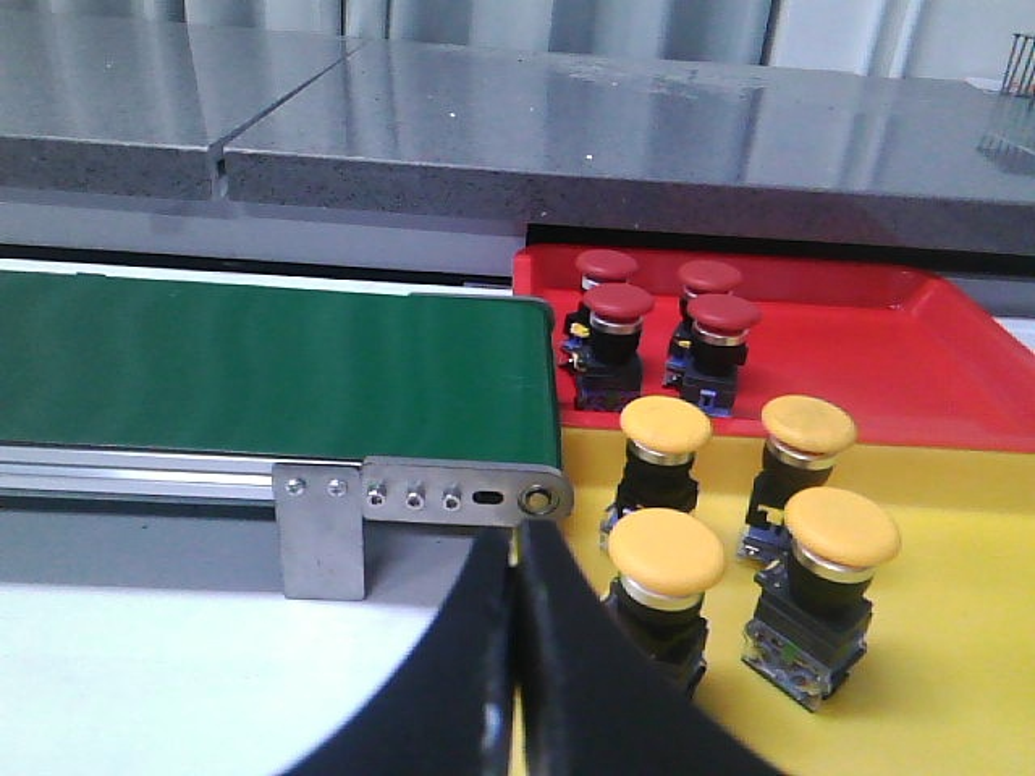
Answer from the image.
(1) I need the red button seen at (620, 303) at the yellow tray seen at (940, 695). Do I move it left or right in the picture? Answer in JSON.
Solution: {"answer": "right"}
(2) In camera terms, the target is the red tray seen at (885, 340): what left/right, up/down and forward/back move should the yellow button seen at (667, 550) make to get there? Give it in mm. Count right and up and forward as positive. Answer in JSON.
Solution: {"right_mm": 216, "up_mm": 79, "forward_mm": 313}
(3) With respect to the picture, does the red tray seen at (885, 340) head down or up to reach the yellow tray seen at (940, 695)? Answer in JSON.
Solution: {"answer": "down"}
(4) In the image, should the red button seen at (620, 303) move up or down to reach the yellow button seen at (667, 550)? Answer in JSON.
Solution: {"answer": "down"}
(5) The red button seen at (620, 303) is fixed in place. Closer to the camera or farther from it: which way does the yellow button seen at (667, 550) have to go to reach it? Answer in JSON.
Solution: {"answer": "farther"}
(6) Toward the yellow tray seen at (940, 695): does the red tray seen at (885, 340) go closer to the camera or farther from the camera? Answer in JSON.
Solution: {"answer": "closer"}
